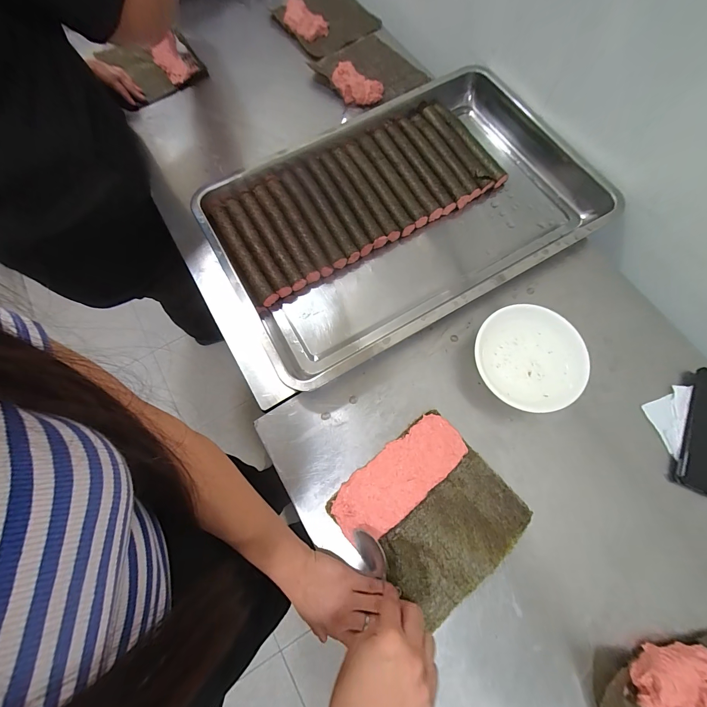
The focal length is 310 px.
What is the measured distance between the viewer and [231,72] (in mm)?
731

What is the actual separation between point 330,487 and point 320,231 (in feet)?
1.26

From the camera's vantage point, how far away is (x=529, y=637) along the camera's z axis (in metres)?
0.36

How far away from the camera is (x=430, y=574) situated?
1.257 ft

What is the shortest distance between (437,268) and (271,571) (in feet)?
1.53

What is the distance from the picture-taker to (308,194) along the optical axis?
1.726 feet

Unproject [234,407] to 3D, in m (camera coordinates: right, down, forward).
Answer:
(-0.467, 0.213, 1.239)

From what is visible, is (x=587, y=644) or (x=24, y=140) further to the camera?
(x=24, y=140)

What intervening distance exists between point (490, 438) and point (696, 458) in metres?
0.27

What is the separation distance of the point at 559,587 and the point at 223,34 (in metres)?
1.29

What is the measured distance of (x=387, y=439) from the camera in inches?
16.92

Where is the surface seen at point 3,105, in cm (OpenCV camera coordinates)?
(-42.8, -30.3, 38.5)

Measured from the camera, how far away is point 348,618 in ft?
1.18

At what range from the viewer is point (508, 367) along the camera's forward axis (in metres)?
0.45

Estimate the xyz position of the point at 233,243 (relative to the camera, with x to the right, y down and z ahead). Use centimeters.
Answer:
(-19.2, -17.6, 50.2)

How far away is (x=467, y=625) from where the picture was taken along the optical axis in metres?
0.37

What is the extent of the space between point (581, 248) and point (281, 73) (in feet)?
2.25

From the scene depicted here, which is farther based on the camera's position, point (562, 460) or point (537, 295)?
point (537, 295)

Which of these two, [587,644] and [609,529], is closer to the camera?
[587,644]

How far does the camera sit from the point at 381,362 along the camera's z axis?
1.523 feet

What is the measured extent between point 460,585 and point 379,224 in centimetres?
51.1
